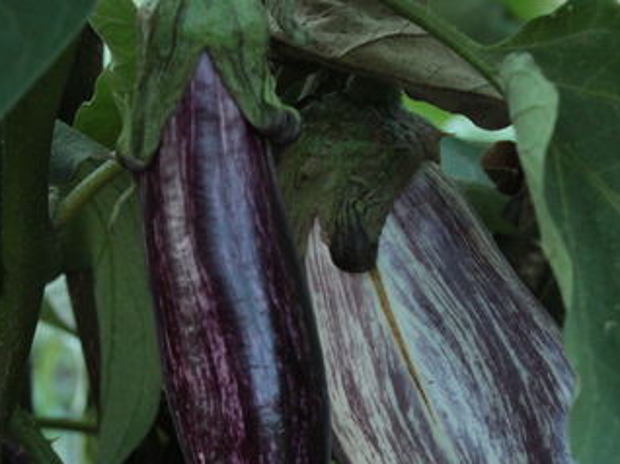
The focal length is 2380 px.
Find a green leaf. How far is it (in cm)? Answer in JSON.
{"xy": [121, 324], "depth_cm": 81.8}
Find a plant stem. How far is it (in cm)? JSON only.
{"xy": [20, 246], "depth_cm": 66.4}
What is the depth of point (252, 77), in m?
0.598
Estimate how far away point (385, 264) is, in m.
0.683
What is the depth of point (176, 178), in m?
0.595
